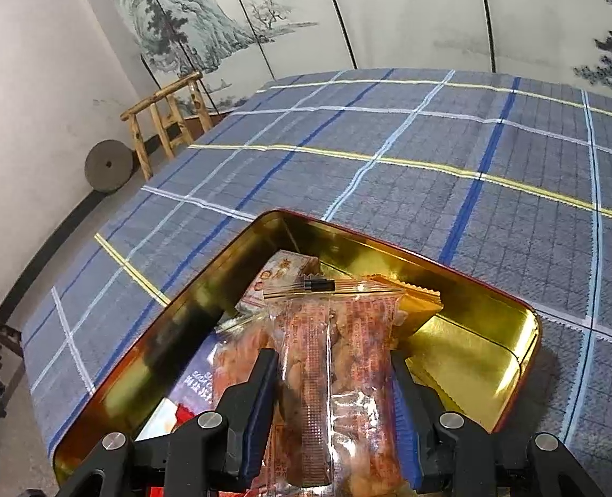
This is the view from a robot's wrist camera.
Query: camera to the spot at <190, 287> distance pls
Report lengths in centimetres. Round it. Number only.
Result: 19
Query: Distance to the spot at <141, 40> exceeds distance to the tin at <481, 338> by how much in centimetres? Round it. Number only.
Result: 143
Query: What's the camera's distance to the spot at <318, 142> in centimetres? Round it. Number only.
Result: 37
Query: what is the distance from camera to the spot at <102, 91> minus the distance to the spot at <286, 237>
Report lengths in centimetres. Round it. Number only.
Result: 212
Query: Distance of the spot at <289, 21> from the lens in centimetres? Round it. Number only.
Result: 109
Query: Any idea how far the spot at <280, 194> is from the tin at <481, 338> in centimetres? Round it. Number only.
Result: 23
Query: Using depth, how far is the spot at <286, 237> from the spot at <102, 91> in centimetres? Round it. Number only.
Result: 319
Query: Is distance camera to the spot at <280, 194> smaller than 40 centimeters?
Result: yes
